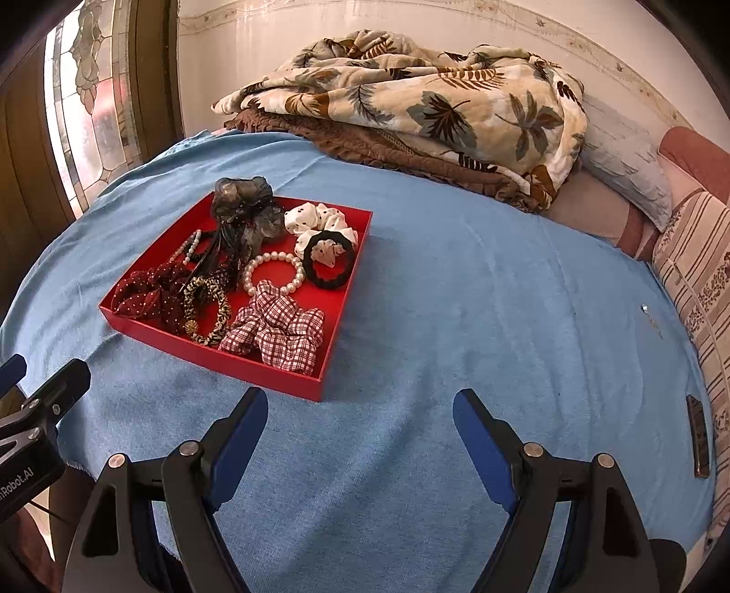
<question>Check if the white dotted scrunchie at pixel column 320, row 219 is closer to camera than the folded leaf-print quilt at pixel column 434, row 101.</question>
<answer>Yes.</answer>
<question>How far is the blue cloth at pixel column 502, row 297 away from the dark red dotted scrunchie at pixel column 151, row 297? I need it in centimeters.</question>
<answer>Around 37.0 centimeters, point to point.</answer>
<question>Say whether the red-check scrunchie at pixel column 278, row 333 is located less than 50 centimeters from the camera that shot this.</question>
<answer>Yes.</answer>
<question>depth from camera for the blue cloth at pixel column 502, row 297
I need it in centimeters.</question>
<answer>About 30.8 centimeters.</answer>
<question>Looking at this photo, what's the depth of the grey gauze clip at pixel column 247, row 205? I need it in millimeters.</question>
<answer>Depth: 294 millimeters.</answer>
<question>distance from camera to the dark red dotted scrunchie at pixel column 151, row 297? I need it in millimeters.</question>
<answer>191 millimeters.</answer>
